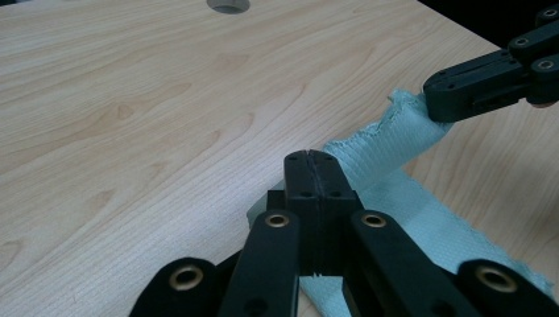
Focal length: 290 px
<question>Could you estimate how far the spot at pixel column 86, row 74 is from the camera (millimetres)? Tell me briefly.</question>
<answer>Close to 235 mm.</answer>
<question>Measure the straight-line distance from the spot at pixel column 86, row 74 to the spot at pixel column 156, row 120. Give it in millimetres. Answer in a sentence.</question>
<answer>That's roughly 79 mm.</answer>
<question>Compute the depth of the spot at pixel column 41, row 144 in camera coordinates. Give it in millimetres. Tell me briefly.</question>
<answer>Approximately 193 mm.</answer>
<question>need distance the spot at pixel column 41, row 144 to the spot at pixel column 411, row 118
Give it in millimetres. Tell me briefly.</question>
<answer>Roughly 233 mm in a straight line.</answer>
